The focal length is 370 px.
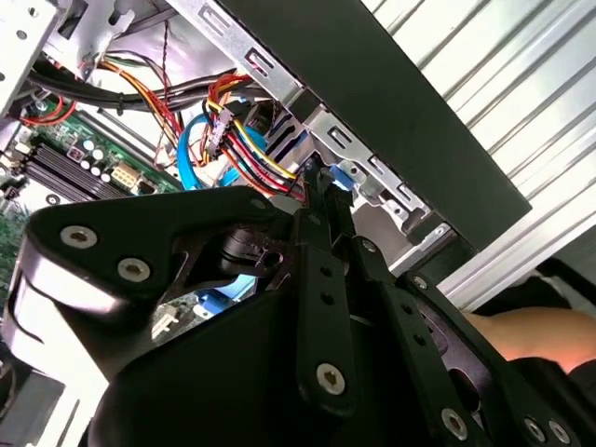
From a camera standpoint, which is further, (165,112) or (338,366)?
(165,112)

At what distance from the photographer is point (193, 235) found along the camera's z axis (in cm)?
8.9

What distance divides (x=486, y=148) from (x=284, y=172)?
292mm

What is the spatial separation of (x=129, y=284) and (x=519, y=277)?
0.510 metres

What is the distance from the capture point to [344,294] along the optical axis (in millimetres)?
87

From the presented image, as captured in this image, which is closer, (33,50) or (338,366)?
(338,366)

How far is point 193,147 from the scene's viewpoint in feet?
0.907

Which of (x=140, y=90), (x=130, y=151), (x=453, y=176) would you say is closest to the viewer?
(x=453, y=176)

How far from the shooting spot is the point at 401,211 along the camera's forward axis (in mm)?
204

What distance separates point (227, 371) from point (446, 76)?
13.52 inches

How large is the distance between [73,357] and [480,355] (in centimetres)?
9.4

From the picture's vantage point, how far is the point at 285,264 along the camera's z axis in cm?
10.3

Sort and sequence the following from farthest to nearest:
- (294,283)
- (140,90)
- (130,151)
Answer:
(130,151) → (140,90) → (294,283)

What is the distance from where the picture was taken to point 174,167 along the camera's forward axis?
337mm

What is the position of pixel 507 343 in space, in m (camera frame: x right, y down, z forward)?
(0.269, 0.155, 0.466)

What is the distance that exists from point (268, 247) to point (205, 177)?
0.256m

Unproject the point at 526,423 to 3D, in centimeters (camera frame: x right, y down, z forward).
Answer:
(4.9, 4.3, 7.8)

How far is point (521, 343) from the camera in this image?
1.533 feet

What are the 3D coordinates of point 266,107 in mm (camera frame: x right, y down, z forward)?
(-24, -90, 290)

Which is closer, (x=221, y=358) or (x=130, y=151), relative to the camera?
(x=221, y=358)

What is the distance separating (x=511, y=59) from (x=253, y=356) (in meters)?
0.369

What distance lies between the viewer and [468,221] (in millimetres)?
194

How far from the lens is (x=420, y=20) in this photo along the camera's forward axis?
304 mm
